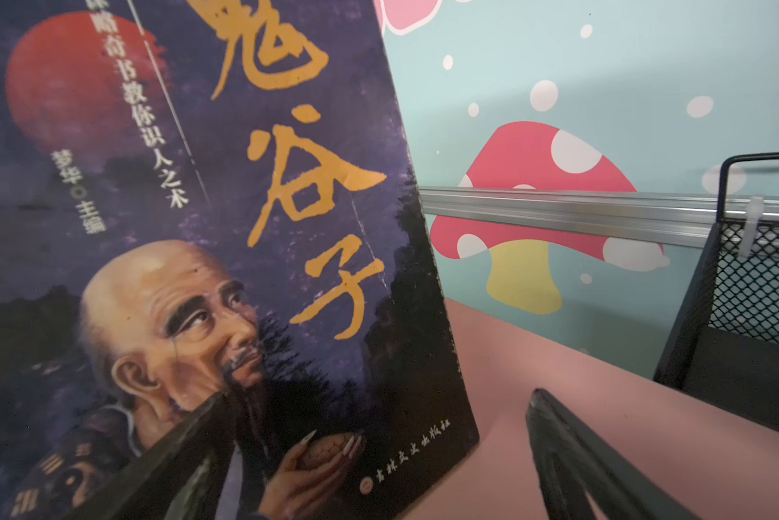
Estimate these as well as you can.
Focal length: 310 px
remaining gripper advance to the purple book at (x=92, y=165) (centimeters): 1.5
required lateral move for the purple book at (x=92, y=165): left
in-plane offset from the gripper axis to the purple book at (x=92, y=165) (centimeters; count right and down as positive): [-7.5, -6.9]
